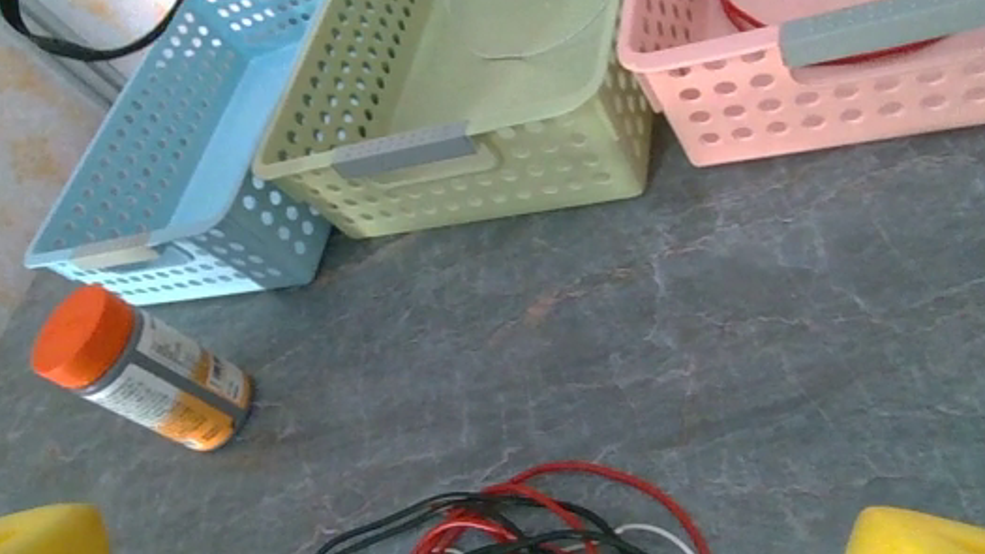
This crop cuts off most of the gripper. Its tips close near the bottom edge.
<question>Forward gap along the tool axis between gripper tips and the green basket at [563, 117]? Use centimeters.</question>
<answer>24.5 centimeters.</answer>
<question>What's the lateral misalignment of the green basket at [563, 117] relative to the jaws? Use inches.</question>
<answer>Right 1.5 inches.</answer>
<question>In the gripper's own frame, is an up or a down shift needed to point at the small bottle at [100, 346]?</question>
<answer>Down.</answer>
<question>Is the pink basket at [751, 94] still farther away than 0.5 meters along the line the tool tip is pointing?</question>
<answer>Nope.</answer>
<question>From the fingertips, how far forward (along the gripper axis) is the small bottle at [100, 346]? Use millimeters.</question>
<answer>234 millimeters.</answer>
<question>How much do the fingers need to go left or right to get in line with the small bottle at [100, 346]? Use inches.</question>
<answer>Left 7.2 inches.</answer>
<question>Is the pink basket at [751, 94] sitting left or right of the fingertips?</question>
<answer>Right.</answer>
